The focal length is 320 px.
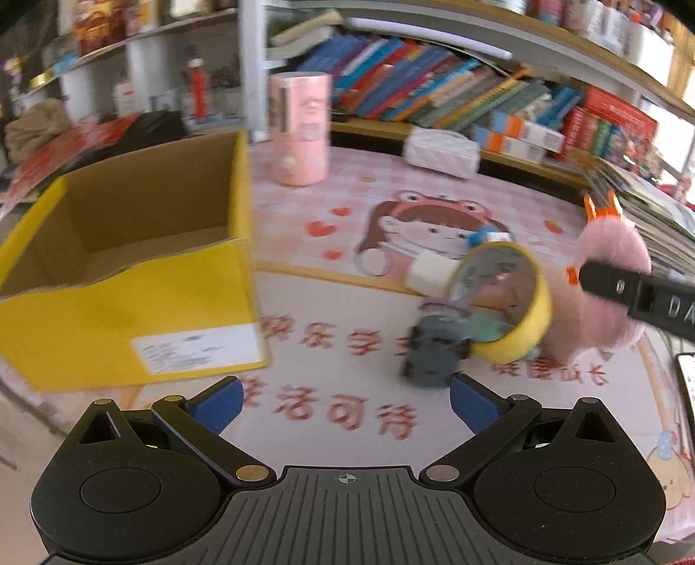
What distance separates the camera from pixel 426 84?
52.0 centimetres

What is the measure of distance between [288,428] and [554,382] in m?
0.23

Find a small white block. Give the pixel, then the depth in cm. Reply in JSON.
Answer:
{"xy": [428, 274], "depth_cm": 28.9}

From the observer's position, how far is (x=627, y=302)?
0.12 metres

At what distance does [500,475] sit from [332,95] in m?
0.70

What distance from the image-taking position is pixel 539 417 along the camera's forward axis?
7.9 centimetres

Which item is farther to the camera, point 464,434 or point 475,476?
point 464,434

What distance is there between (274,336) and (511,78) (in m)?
0.62

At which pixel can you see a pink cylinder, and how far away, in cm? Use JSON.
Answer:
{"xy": [300, 131], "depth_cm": 38.4}

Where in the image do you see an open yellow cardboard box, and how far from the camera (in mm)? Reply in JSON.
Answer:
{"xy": [130, 330], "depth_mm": 171}

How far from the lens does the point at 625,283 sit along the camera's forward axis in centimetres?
11.6

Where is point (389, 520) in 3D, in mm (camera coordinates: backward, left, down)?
(-47, -7, 38)

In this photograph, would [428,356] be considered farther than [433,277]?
No

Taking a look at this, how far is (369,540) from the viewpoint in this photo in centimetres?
4.3

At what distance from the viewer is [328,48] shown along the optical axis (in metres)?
0.51

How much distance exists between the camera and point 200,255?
152 millimetres

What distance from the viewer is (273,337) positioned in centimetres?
25.9

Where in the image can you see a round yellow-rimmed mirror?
(508, 300)

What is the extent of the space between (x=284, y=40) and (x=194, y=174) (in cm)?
41.3

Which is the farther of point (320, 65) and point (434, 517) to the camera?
point (320, 65)

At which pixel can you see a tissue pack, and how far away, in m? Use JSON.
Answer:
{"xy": [441, 150], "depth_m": 0.473}

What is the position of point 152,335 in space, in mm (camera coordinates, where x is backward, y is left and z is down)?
(-180, 126, 22)
